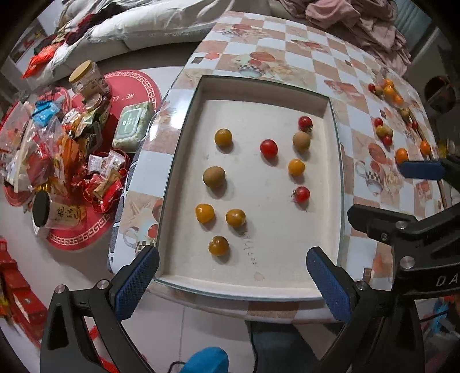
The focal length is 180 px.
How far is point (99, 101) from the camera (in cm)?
42.2
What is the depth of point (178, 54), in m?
0.98
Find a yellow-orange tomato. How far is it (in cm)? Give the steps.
Pixel: (203, 211)
Endpoints: (202, 203), (207, 222)
Apparent size = √((207 - 202)² + (222 - 203)²) = 20 px
True size ≈ 2.2 cm
Depth = focal length × true size / apparent size = 180 × 2.2 / 20 = 19.8 cm
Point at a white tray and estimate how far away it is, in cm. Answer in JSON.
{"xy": [264, 267], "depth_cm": 20.0}
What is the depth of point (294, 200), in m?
0.22
